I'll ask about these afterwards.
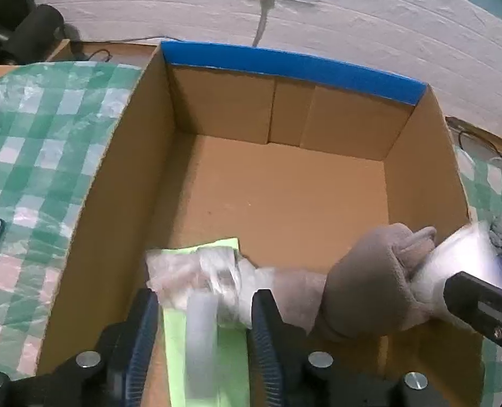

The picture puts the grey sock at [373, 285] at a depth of 18 cm.
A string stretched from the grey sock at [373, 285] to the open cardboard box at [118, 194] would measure 17 cm.
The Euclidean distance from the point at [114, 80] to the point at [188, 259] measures 25 cm.
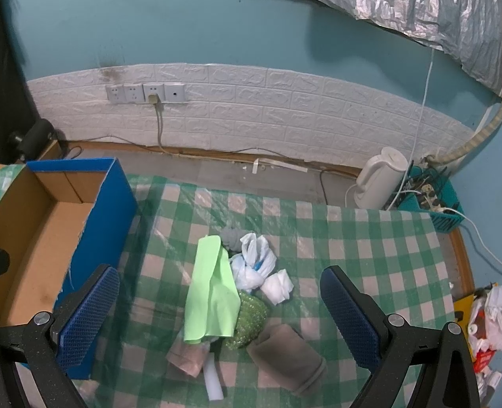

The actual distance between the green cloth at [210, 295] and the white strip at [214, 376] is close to 11 cm.
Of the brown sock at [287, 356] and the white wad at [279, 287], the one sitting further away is the white wad.
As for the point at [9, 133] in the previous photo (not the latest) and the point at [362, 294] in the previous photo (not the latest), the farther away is the point at [9, 133] in the previous photo (not the latest).
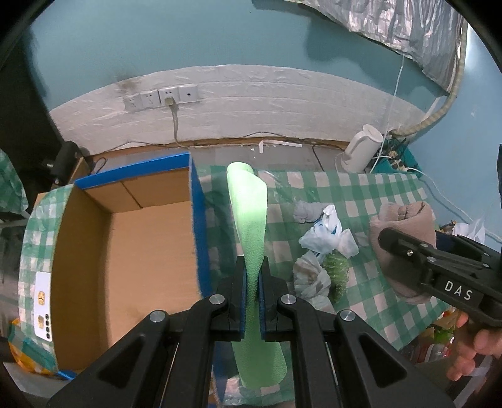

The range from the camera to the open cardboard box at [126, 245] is 29 cm.
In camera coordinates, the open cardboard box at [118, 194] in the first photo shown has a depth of 20 cm.
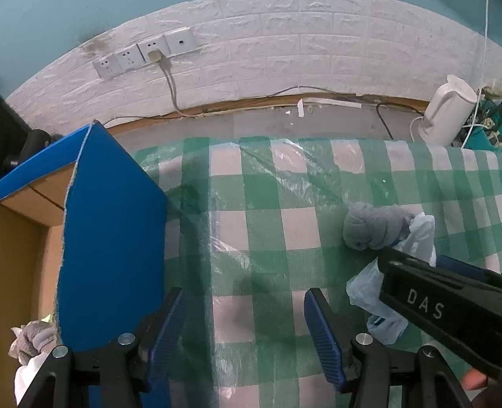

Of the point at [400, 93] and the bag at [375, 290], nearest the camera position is the bag at [375, 290].
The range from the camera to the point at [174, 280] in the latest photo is 18 cm.
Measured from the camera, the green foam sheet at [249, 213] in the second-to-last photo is 13 cm away.
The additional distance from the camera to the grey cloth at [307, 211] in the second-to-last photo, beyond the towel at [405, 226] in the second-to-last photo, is 19 cm.
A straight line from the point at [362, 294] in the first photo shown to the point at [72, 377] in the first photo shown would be 17 cm long.
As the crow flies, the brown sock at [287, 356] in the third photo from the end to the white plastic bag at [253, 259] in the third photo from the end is 14 cm.
